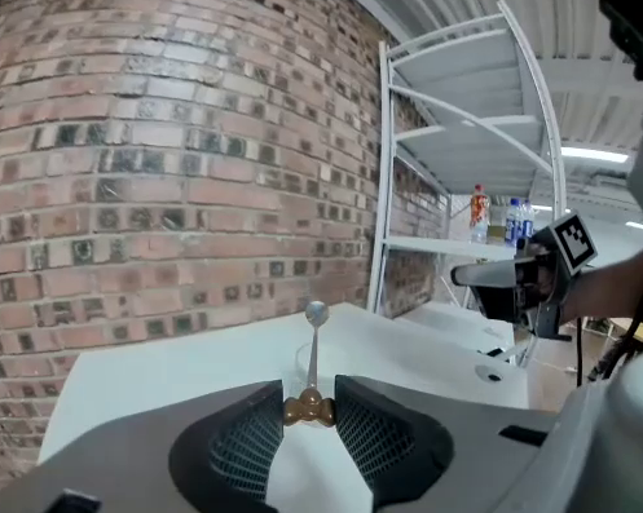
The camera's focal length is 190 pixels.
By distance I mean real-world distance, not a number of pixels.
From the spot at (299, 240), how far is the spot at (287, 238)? 1.6 in
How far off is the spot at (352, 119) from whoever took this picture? 26.3 in
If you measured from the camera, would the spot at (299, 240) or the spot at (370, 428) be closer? the spot at (370, 428)
